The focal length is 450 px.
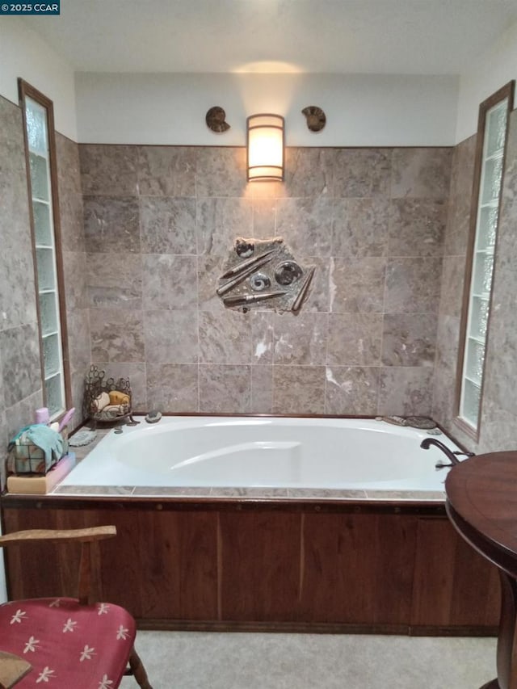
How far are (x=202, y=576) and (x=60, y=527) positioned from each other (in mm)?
633

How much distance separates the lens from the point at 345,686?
5.42 ft

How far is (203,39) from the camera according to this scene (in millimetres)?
2123

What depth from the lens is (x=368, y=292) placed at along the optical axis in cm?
273

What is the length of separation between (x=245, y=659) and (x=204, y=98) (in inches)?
109

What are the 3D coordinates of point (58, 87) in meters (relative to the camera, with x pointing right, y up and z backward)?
(-1.05, 1.35, -2.35)

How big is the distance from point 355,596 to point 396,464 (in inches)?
34.4

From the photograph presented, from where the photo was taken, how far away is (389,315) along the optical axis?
275cm

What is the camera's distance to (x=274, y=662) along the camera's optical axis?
1754 millimetres

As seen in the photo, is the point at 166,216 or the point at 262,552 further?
the point at 166,216

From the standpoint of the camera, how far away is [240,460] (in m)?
2.71

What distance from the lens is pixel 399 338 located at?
2.77 metres

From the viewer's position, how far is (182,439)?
106 inches

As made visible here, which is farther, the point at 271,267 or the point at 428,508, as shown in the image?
the point at 271,267

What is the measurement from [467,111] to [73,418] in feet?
9.13

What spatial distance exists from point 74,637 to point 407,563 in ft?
4.19

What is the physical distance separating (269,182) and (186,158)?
506 mm

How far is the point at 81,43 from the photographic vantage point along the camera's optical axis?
7.14 ft

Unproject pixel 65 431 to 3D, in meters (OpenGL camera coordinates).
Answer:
(-0.99, -0.45, -2.29)

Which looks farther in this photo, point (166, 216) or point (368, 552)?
point (166, 216)

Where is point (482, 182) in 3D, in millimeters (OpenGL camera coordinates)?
(1155, 837, -2299)
